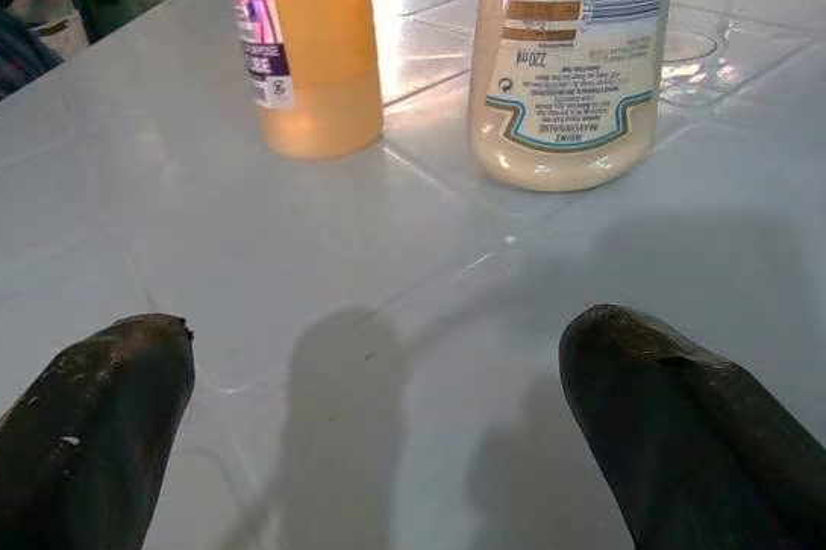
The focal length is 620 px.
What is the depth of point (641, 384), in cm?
7.9
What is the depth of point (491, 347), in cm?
15.3
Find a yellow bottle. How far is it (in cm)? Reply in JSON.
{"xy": [302, 0], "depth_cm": 20.9}
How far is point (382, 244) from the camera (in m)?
0.196
